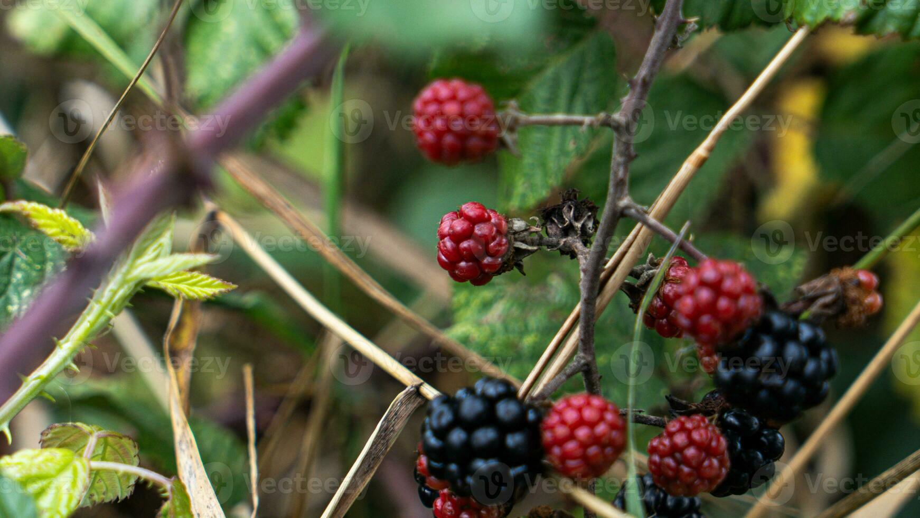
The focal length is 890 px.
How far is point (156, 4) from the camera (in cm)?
23.3
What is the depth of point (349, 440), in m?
0.236
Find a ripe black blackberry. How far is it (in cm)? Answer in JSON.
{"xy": [484, 442], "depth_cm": 12.6}
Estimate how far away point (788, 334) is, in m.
0.126
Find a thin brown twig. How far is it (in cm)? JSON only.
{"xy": [659, 214], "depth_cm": 15.6}
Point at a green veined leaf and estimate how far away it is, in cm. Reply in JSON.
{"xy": [560, 95], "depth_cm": 19.6}
